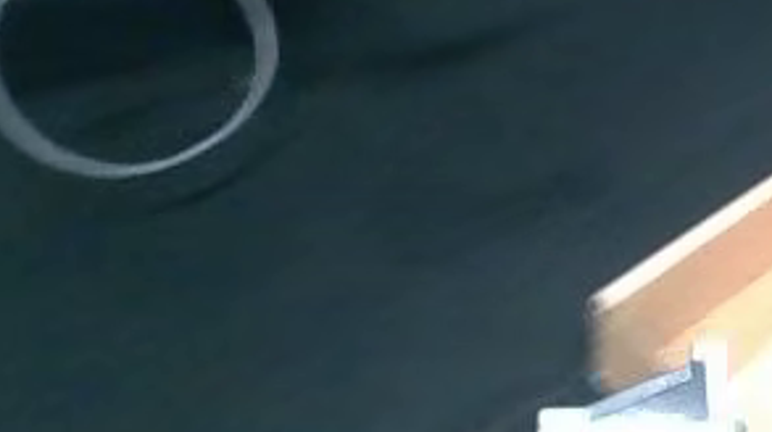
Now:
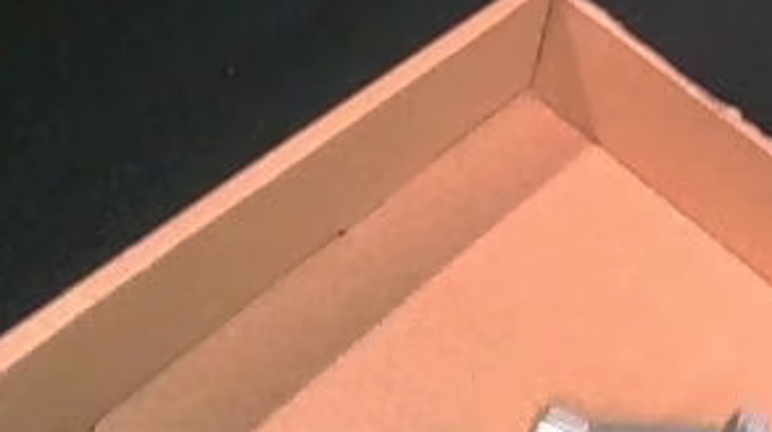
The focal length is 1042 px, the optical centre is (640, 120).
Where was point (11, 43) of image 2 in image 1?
[672, 78]
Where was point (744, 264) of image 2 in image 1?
out of view
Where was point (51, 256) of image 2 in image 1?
[718, 188]
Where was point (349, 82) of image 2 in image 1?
out of view
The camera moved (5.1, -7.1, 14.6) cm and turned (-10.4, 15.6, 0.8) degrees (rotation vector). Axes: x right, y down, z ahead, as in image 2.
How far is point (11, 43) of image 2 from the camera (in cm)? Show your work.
Same point in image 1: (672, 78)
Lens distortion: small
Without the rotation = (672, 78) rotated by (10.4, -15.6, -0.8) degrees = (378, -119)
Disparity in x = 378 - 11 = 367 px
Pixels from centre = 378 - 640 = -262 px
Depth = (focal length · move right - pixels from centre · move ahead) / disparity = (1042 · 5.1 - (-262) · 14.6) / 367 = (5314.2 - (-3825.2)) / 367 = 9139.4 / 367 = 24.9 cm
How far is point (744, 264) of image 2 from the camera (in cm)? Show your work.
Same point in image 1: out of view, so can't triangulate
Depth ≈ 26.0 cm
